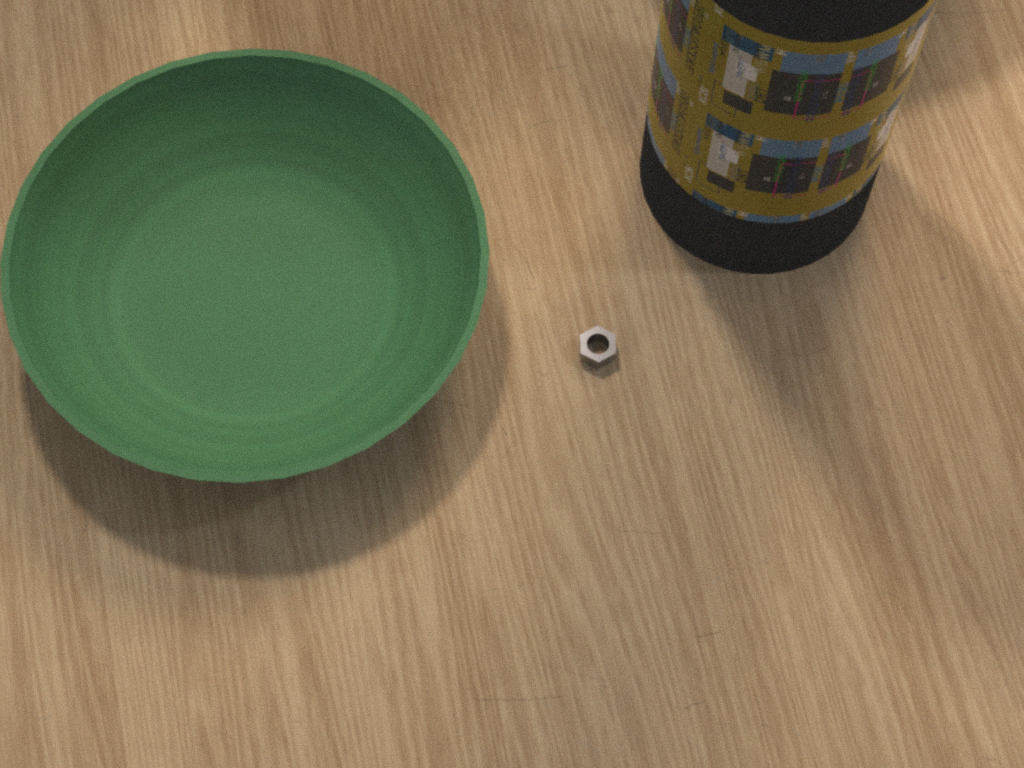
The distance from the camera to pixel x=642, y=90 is 80.3 cm.
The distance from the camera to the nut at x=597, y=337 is 75.6 cm.
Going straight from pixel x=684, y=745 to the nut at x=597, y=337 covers 15.3 cm.
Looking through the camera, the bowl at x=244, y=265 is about 76.5 cm away.
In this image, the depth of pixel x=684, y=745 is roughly 69.8 cm.
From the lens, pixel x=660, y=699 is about 70.5 cm away.
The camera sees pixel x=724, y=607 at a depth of 71.8 cm.
